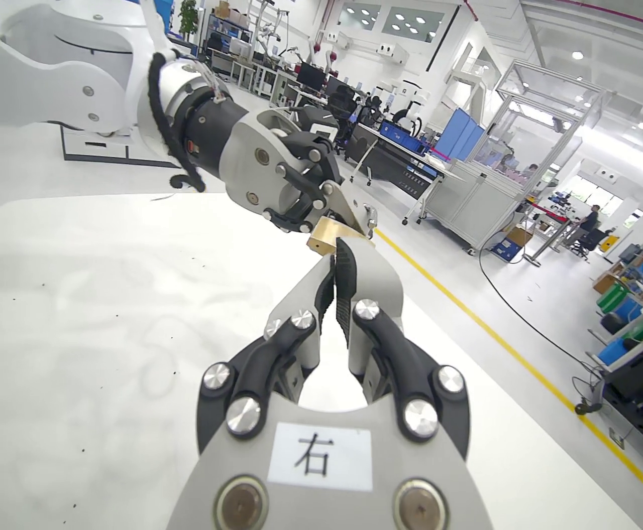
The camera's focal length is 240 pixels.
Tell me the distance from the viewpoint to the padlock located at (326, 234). The camera is 0.16 m from the padlock located at (326, 234).
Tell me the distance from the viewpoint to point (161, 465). The camera is 0.19 m from point (161, 465).
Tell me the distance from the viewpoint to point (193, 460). The camera is 0.20 m from point (193, 460).
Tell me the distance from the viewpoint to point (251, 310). The camera is 0.35 m from point (251, 310).
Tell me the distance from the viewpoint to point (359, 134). The camera is 4.01 m from point (359, 134).
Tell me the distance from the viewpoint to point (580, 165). The camera is 4.53 m from point (580, 165).
